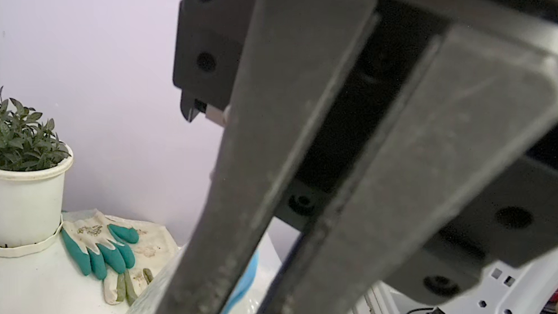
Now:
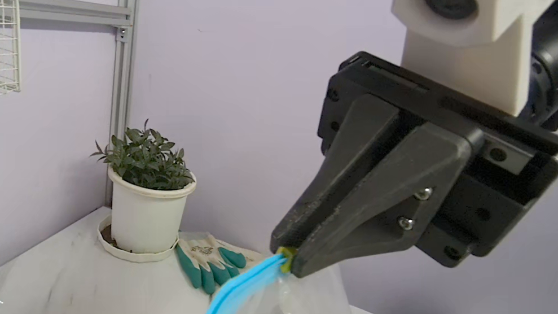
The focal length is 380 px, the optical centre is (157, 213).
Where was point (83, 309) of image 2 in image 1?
out of view
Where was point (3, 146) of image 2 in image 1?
out of view
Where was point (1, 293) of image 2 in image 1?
out of view
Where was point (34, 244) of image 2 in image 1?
out of view
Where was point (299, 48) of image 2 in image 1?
out of view
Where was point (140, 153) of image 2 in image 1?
out of view
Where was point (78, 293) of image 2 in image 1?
out of view
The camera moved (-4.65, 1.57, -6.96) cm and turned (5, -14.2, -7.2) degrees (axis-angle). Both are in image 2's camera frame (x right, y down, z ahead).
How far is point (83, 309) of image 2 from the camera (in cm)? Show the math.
In image 1: out of view, so can't triangulate
Depth by eye: about 59.1 cm
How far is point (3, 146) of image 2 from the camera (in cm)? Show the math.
In image 1: out of view, so can't triangulate
Depth by eye: about 61.2 cm
